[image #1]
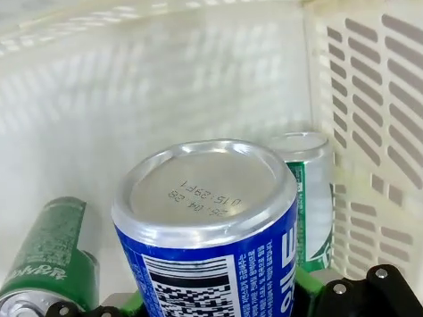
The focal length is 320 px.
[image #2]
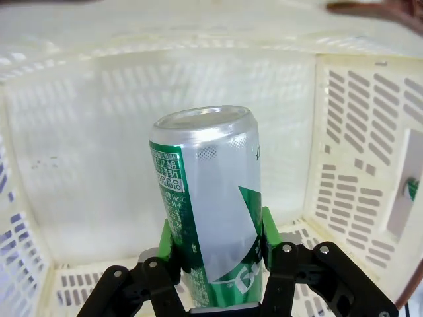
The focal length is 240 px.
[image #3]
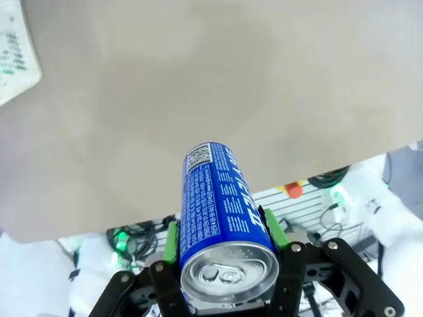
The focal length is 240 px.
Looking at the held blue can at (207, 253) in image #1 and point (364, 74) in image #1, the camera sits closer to the held blue can at (207, 253) in image #1.
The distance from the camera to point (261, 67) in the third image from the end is 23 cm.
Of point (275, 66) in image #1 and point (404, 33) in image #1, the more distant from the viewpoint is point (275, 66) in image #1.
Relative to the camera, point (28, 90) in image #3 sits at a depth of 32 cm.
